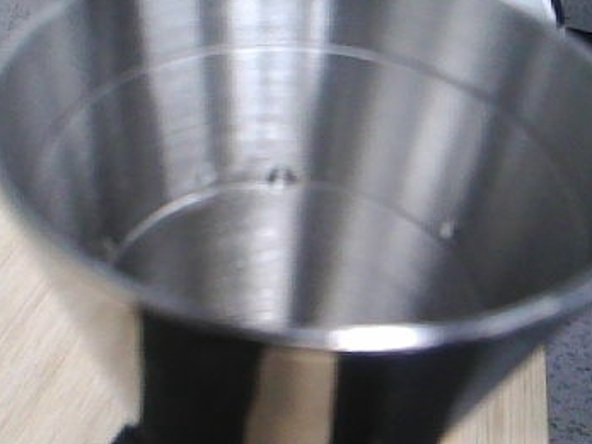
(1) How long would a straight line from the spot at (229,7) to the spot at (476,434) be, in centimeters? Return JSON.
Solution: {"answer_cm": 21.7}
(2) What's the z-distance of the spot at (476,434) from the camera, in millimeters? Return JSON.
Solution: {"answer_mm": 285}
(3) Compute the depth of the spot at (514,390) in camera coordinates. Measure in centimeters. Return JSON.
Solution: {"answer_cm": 30.4}
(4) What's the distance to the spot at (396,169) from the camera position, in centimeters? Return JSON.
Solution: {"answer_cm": 11.2}
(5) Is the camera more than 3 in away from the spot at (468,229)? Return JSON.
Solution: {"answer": true}
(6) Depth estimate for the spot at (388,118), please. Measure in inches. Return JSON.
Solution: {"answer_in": 4.3}
